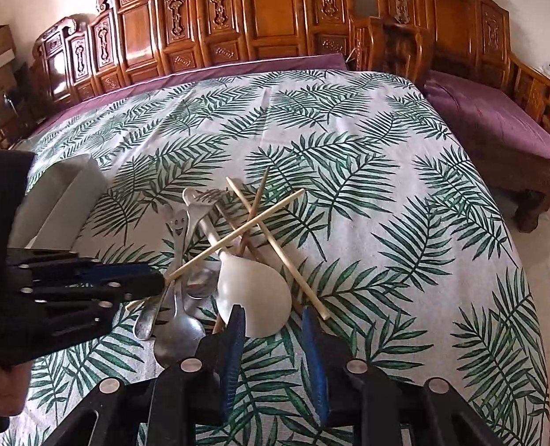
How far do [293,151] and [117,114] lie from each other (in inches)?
19.28

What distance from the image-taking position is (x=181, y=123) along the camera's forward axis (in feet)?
1.406

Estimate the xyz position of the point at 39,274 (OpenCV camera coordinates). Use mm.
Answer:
(-170, 32, 139)

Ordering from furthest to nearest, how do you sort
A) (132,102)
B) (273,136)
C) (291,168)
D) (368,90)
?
(132,102)
(368,90)
(273,136)
(291,168)

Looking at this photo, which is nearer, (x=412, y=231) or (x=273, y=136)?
(x=412, y=231)

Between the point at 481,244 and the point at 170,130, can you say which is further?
the point at 170,130

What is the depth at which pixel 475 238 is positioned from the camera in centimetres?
21.8

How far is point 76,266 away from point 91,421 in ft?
0.512

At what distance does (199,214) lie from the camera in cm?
25.0

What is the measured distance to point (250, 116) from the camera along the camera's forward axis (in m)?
0.406

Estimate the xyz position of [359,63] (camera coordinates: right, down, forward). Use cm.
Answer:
(28.6, -55.6, 79.0)

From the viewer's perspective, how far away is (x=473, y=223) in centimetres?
23.1

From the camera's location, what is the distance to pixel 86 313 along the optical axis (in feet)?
0.370

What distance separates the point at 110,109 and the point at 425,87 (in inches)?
34.99

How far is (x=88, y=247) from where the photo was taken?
260mm

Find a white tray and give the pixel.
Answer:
[64, 193]

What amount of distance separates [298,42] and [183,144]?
37.25 inches

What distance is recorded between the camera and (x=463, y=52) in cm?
82.3
